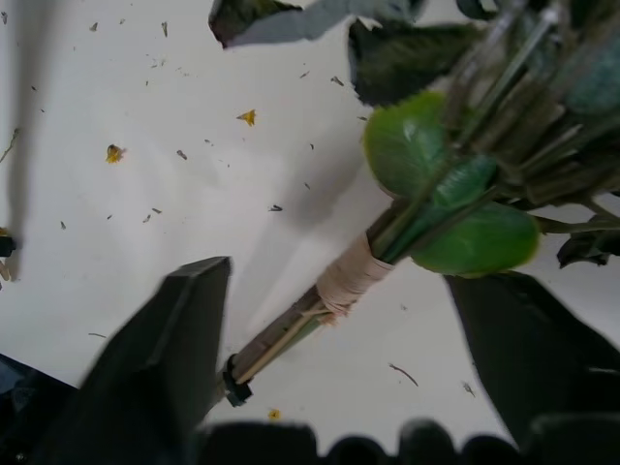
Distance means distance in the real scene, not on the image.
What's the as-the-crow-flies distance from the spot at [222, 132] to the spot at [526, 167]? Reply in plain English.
The real-world distance between the spot at [222, 132] and the spot at [526, 167] is approximately 9 cm.
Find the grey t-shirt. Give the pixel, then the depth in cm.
There isn't a grey t-shirt in this view.
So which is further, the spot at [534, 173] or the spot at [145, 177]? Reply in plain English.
Looking at the spot at [534, 173] and the spot at [145, 177], the one further back is the spot at [145, 177].
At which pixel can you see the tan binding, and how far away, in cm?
[351, 275], 10 cm
